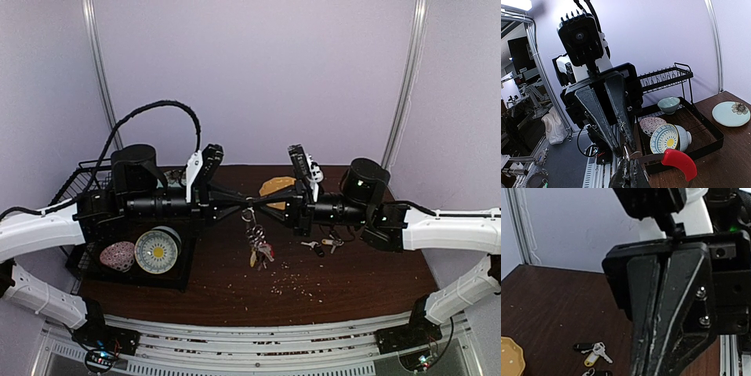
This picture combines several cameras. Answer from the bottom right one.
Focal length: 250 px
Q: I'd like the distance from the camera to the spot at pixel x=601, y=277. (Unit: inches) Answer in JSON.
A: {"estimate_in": 30.4}
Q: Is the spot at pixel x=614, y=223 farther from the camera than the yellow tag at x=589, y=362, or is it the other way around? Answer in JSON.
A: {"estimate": "spot at pixel x=614, y=223"}
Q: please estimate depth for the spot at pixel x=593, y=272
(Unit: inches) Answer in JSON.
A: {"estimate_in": 31.5}
